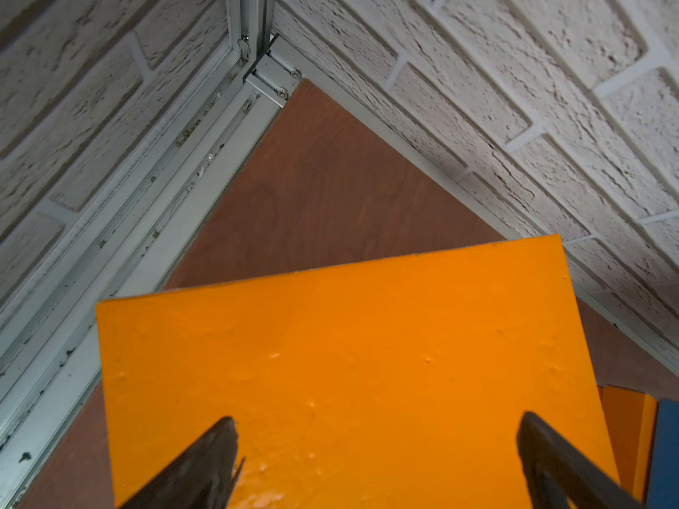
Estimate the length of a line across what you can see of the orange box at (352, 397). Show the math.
Physical size ~ 33.0 cm
Endpoints: (108, 433), (590, 363)
Size in pixels = sqrt((590 - 108)**2 + (433 - 363)**2) = 487 px
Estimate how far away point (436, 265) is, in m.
0.20
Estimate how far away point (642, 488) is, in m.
0.27
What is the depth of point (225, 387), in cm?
15.3
